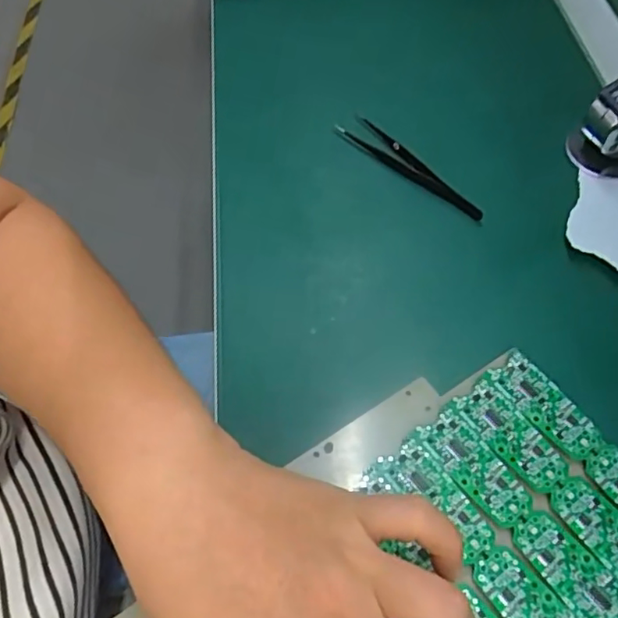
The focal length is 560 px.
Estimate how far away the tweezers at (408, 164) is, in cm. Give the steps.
Opposite edges: (338, 126), (480, 220)
True span across the line of sight: about 11.7 cm
Span in pixels = sqrt((480 - 338)^2 + (220 - 126)^2) = 170 px
Distance = focal length * true span / span in pixels = 560 * 11.7 / 170 = 38.5 cm
